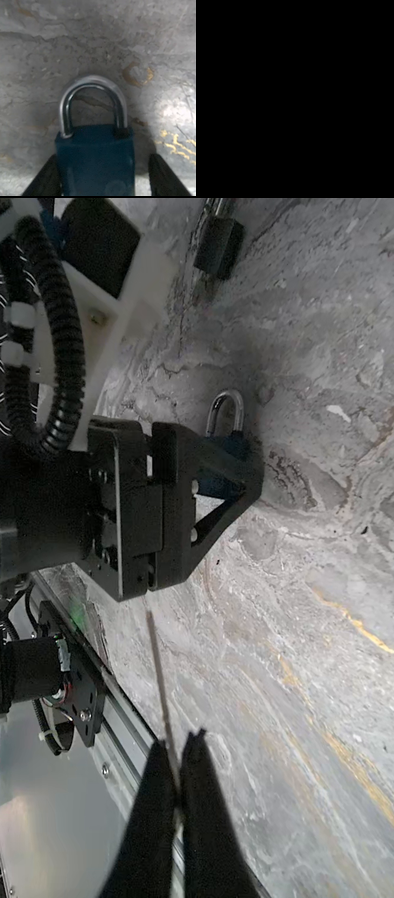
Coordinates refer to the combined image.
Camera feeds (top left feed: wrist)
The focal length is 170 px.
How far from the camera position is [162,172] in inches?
3.29

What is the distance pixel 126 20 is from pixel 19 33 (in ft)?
0.159

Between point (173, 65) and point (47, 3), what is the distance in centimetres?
6.2

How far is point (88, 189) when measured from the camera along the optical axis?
8.9 cm

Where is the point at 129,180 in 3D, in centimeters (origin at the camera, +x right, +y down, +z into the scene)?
(1.5, 3.5, 8.8)

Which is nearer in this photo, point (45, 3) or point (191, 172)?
point (45, 3)

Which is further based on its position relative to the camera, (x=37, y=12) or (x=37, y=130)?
(x=37, y=130)

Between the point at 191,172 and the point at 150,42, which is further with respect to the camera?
the point at 191,172

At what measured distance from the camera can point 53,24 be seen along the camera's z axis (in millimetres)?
74

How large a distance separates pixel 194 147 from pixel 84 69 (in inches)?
2.76

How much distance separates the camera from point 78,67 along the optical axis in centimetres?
8.2

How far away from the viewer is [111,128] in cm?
9.0

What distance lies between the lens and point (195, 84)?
8.1cm

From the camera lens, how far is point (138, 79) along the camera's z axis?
82mm

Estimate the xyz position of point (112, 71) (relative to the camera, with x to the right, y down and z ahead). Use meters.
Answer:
(0.007, -0.012, 0.082)

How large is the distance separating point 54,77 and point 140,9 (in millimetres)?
49

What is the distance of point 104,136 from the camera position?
0.086 metres
